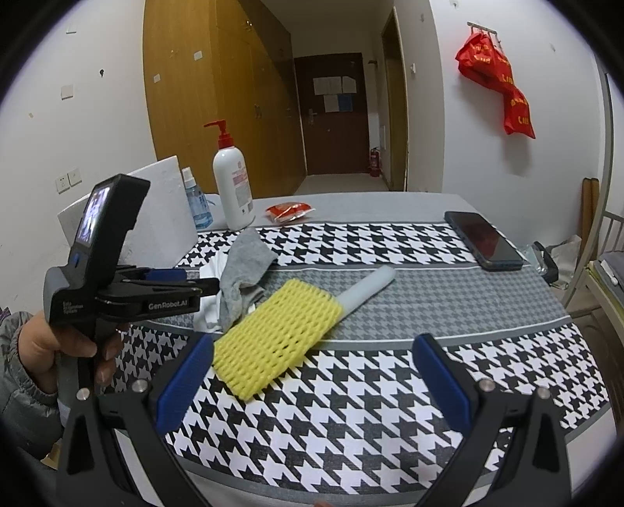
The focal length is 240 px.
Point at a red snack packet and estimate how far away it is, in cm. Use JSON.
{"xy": [287, 211], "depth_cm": 39.2}
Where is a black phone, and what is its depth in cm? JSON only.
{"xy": [495, 254], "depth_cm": 25.0}
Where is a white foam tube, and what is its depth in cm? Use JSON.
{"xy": [378, 280], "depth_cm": 24.1}
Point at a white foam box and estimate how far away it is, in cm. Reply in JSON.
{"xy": [163, 234], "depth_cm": 30.4}
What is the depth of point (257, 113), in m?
1.695
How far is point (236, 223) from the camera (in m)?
0.400
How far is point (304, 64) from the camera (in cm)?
268.5
